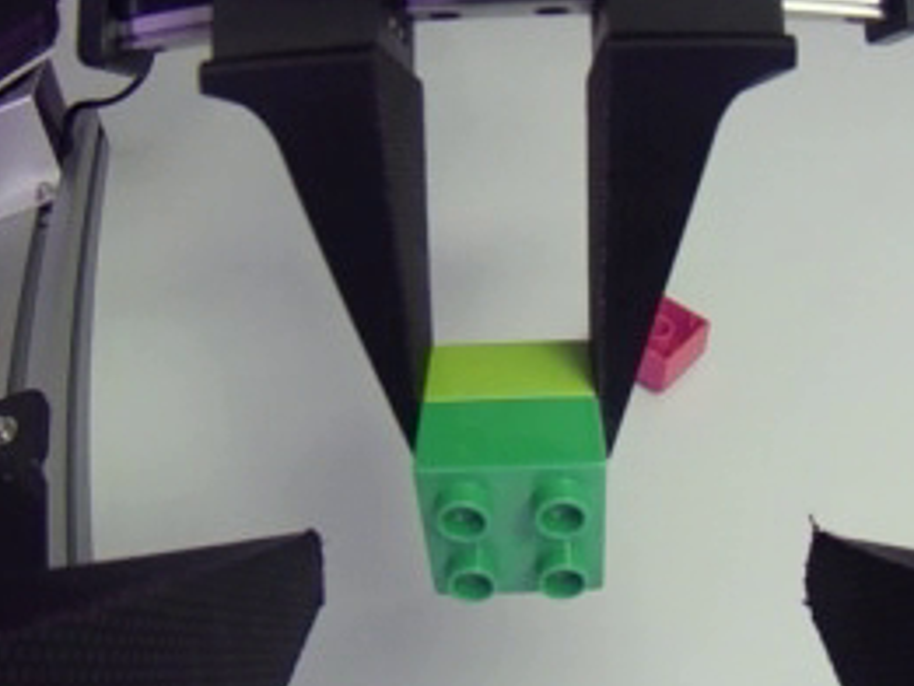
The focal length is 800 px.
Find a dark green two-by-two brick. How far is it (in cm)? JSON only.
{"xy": [509, 456], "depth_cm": 12.7}
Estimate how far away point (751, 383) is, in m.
0.337
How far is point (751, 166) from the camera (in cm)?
45.1
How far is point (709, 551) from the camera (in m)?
0.282
